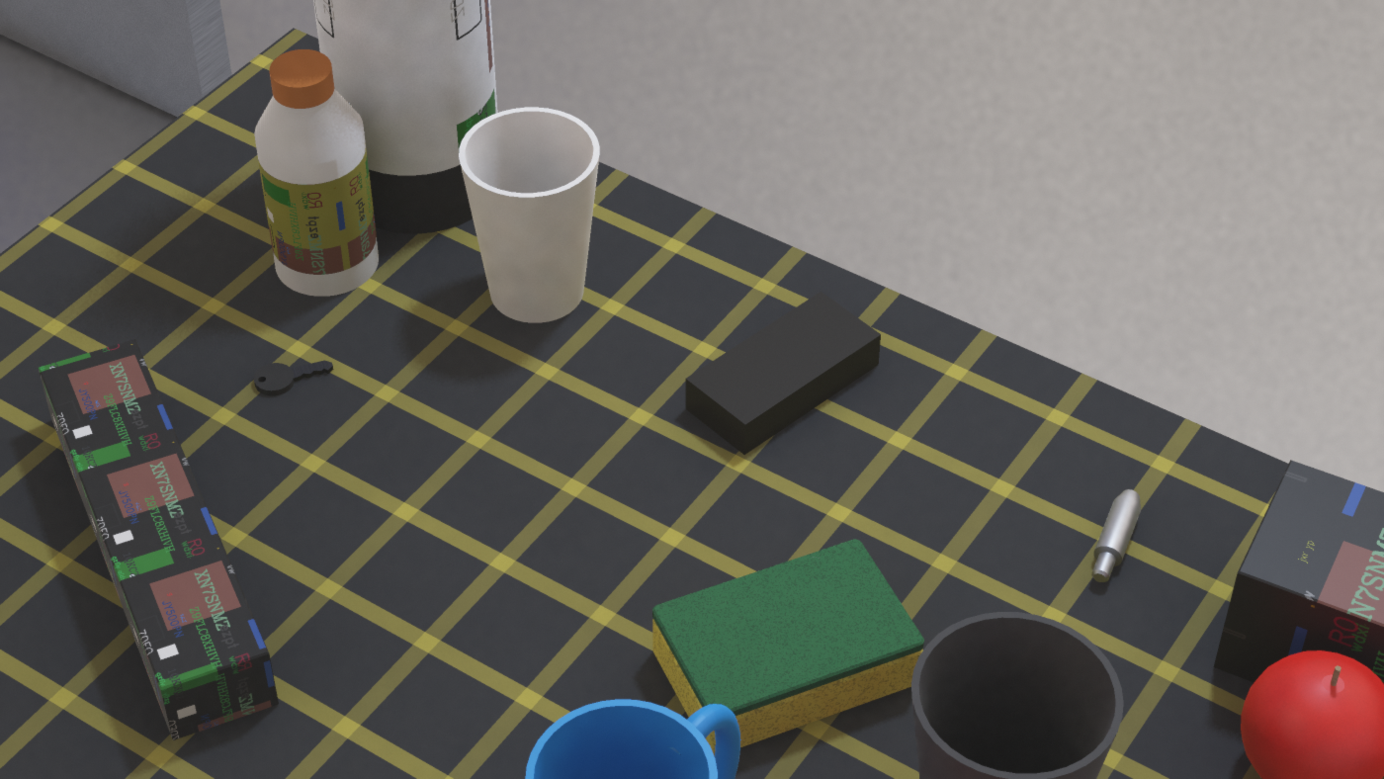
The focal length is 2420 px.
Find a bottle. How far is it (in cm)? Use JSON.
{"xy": [315, 179], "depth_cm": 118.2}
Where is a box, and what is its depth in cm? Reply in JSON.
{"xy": [158, 541], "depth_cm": 107.1}
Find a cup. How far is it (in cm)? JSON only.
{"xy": [532, 225], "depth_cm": 116.7}
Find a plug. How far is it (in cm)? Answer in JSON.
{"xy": [1116, 534], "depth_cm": 110.8}
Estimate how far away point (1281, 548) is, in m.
1.033
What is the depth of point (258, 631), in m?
1.035
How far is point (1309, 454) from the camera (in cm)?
200.2
